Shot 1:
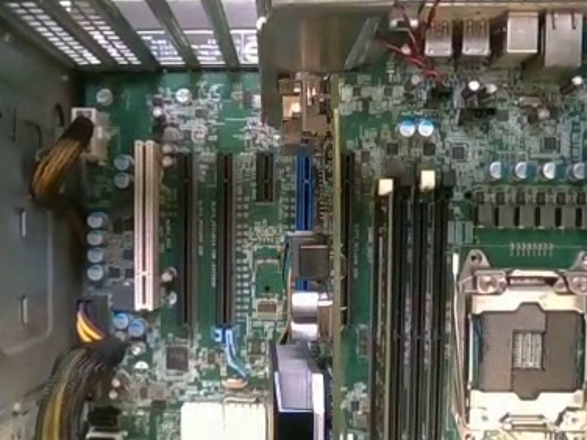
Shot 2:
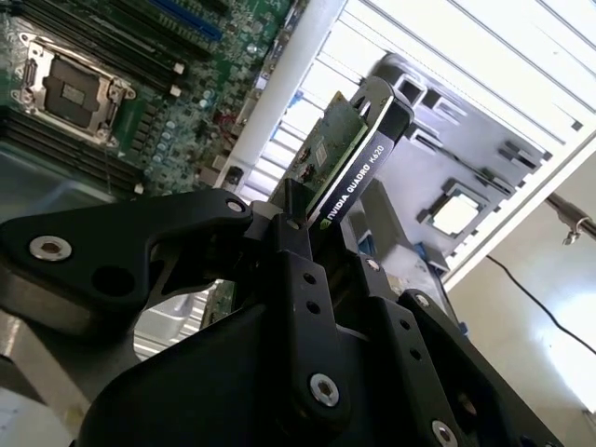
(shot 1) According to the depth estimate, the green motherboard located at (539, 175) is 0.319 metres from the camera.
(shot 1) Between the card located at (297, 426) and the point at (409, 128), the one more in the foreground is the card located at (297, 426).
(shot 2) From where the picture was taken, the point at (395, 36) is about 0.347 metres away.
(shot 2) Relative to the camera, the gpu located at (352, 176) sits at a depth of 0.125 metres.
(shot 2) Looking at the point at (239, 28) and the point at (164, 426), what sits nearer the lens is the point at (164, 426).
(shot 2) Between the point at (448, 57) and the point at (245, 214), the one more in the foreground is the point at (245, 214).
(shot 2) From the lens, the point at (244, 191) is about 0.431 metres away.
